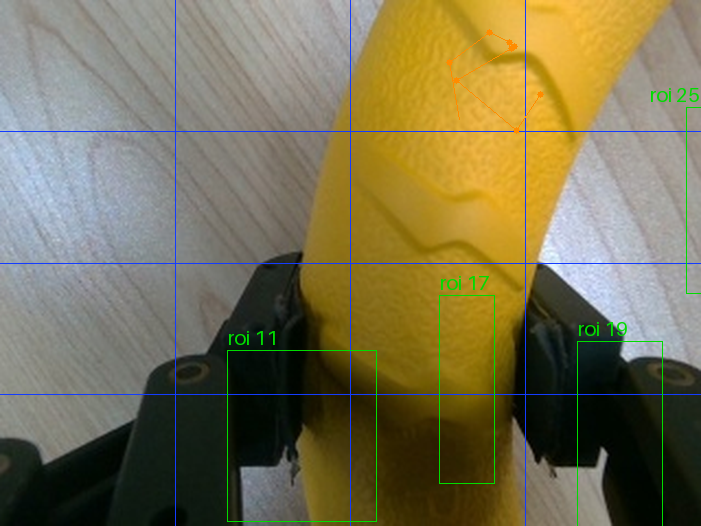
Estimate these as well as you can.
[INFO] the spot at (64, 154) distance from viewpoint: 10.8 cm
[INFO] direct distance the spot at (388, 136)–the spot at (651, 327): 8.8 cm
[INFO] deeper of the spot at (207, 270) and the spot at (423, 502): The spot at (207, 270)
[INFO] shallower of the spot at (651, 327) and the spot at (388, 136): The spot at (388, 136)
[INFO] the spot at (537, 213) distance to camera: 6.2 cm
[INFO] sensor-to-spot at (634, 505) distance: 6.5 cm
